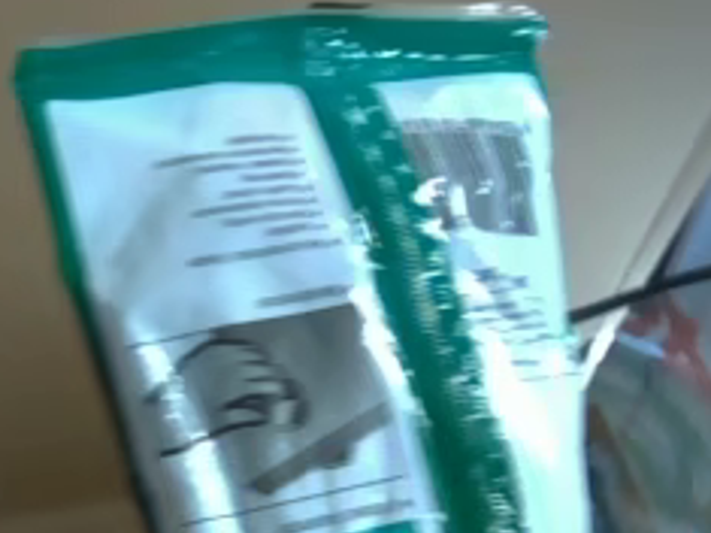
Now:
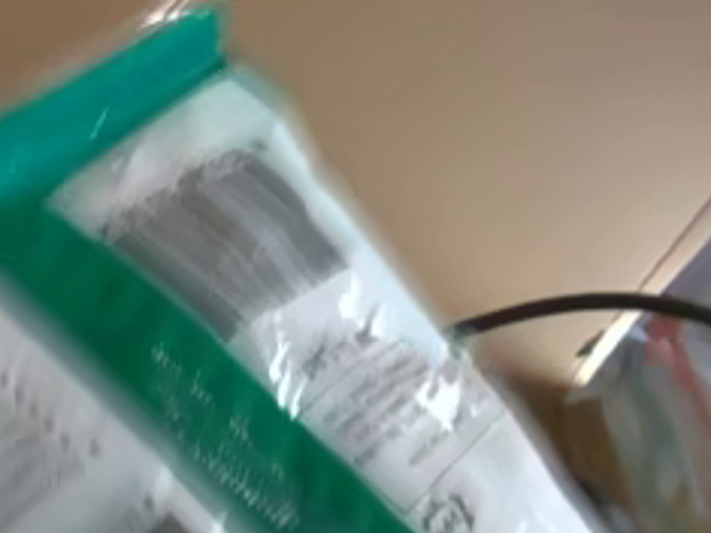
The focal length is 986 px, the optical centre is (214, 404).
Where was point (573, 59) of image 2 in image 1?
hidden
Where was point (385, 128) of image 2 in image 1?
hidden
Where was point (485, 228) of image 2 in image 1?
hidden
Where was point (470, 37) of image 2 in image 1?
hidden
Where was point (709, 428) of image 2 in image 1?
out of view
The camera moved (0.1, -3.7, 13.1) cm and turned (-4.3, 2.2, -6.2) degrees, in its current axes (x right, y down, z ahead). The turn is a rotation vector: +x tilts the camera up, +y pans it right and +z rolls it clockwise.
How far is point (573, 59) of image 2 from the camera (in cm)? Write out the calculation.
Match in image 1: hidden, so can't triangulate
Depth by eye ≈ 62.1 cm
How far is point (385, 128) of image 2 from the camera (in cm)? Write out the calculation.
Match in image 1: hidden, so can't triangulate
Depth by eye ≈ 66.5 cm
